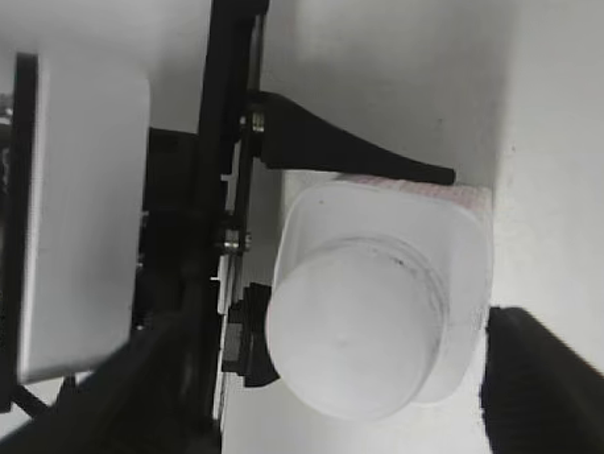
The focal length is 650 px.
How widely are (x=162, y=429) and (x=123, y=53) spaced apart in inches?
8.00

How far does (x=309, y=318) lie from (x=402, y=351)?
0.021 m

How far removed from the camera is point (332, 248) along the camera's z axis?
0.142 metres

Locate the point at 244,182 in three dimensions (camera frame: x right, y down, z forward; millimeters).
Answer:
(-18, -14, 204)

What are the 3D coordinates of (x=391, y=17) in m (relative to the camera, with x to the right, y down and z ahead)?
(0.034, -0.079, 0.243)

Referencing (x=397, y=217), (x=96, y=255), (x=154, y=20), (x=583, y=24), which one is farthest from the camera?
(x=154, y=20)

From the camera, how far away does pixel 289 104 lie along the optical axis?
0.644ft

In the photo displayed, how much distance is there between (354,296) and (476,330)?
0.043 m

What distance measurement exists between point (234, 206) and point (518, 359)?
121 mm

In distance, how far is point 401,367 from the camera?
134 mm

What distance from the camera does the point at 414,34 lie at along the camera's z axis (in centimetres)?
24.2

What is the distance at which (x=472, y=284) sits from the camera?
0.157 metres

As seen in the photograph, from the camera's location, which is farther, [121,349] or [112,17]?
[112,17]

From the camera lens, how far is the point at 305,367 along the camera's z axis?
13.9 centimetres

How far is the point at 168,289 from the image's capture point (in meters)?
0.191

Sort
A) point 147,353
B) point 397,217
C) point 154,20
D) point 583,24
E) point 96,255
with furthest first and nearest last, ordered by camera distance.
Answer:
point 154,20
point 583,24
point 397,217
point 96,255
point 147,353

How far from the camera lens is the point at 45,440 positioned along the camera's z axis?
0.080 metres

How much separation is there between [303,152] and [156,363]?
0.362 ft

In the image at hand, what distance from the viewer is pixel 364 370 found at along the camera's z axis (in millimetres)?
136

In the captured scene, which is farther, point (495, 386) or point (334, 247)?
point (334, 247)

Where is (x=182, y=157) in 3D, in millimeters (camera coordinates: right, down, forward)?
(-34, -20, 189)

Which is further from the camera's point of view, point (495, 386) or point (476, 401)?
point (476, 401)
